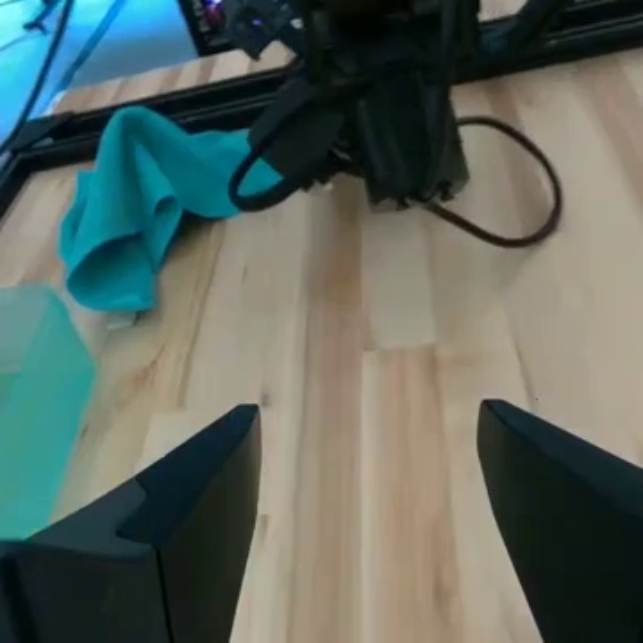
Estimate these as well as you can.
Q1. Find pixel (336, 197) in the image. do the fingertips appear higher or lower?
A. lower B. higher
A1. A. lower

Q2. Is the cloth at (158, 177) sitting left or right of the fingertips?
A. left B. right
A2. A. left

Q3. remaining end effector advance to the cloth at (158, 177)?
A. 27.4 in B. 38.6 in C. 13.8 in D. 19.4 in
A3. C. 13.8 in

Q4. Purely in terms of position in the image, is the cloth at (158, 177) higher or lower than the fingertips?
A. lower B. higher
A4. B. higher

